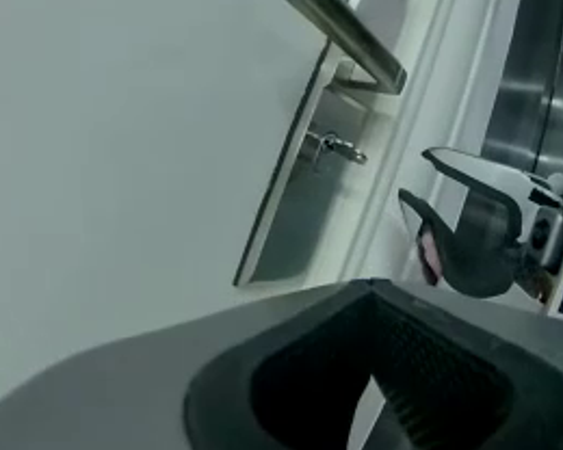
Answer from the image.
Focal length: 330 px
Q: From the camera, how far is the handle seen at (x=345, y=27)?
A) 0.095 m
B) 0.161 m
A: B
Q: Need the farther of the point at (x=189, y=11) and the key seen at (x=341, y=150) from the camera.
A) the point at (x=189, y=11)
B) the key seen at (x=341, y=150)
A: B
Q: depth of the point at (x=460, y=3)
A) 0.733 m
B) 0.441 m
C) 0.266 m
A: C
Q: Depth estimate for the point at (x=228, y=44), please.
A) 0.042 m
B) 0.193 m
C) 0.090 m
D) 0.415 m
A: B
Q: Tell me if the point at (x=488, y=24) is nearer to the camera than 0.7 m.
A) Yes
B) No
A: A
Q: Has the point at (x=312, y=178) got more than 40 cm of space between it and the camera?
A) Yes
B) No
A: B
